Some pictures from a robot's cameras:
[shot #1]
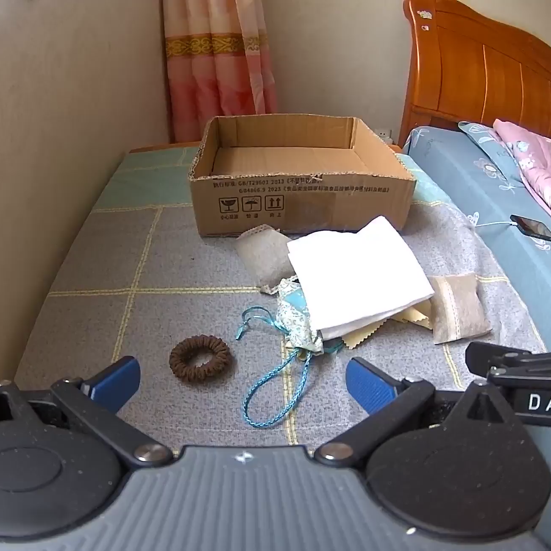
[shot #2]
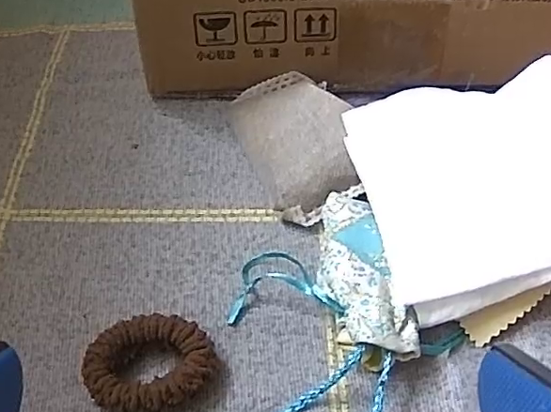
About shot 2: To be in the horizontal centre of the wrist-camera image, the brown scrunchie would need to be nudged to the right.
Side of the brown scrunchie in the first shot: left.
